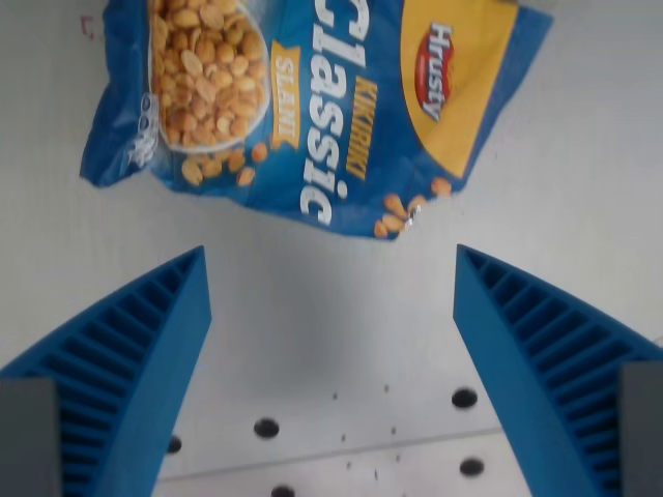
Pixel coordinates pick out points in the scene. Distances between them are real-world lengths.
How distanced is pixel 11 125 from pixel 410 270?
9.83 inches

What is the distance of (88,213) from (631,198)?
327 millimetres

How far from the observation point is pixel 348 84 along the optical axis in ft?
1.097

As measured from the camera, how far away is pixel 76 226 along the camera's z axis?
0.384 meters

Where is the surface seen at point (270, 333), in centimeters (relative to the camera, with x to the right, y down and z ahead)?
(-4.2, 5.2, 41.4)

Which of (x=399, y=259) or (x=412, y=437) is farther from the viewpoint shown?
(x=412, y=437)

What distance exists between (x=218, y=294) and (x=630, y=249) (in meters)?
0.261

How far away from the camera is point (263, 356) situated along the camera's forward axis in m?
0.421

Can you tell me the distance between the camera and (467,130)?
0.327m

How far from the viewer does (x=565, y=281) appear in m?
0.402

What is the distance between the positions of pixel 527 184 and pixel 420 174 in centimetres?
7.9

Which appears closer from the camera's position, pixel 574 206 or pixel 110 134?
pixel 110 134

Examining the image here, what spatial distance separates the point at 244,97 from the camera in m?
0.344

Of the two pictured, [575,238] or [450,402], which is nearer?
[575,238]

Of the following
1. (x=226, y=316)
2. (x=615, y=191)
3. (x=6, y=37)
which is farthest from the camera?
(x=226, y=316)

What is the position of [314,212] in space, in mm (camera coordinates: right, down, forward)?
(-12, -25, 360)

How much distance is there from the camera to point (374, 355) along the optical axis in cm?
42.2

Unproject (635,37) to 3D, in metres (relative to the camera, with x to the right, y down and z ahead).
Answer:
(0.164, -0.119, 0.344)

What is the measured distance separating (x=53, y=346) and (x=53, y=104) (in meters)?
0.293

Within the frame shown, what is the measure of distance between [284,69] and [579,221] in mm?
200

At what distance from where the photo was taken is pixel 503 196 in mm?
379

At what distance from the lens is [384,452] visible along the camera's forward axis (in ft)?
1.488

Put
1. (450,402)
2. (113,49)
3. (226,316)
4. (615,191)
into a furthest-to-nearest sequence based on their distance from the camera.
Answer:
1. (450,402)
2. (226,316)
3. (615,191)
4. (113,49)
